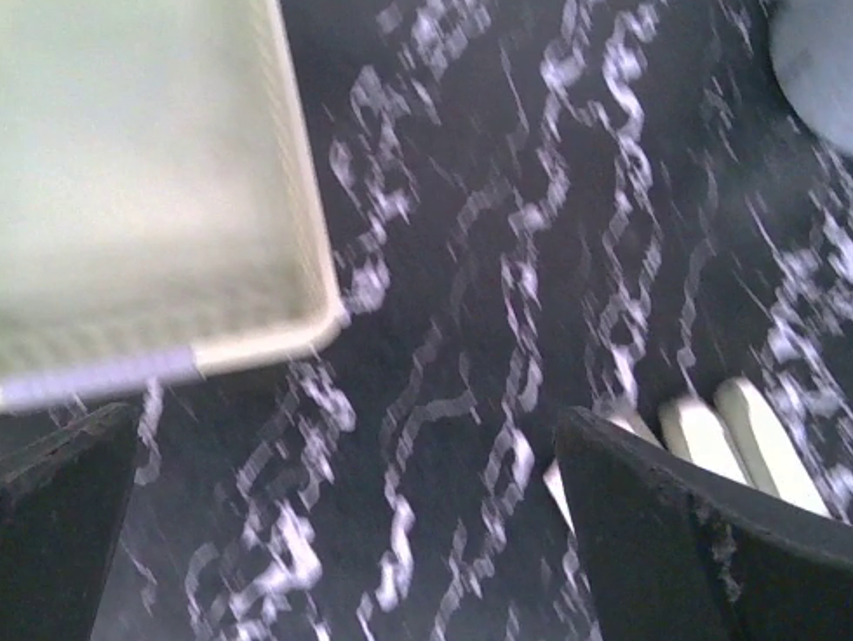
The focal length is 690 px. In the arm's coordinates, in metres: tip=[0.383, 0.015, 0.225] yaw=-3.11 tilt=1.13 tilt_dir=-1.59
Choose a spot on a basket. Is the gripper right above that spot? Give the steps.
Basket: at (73, 202)
Where the gripper would land: (304, 474)
Error right in the image ≈ -0.133 m
Error up in the image ≈ 0.148 m
Image right, in the arm's axes = (cos(yaw), sin(yaw)) = (cos(-3.11), sin(-3.11)) = (-1.000, -0.032)
Image up, in the arm's axes = (-sin(yaw), cos(yaw)) = (0.032, -1.000)
Move = error right × image right + error up × image up = -0.133 × (-1.000, -0.032) + 0.148 × (0.032, -1.000) = (0.138, -0.144) m
Target = tip + move = (0.383, 0.015) + (0.138, -0.144) = (0.521, -0.129) m
Length of the move = √(0.138² + (-0.144)²) = 0.199 m
Lined up (within 0.02 m)? 0.199 ≥ 0.02, so no
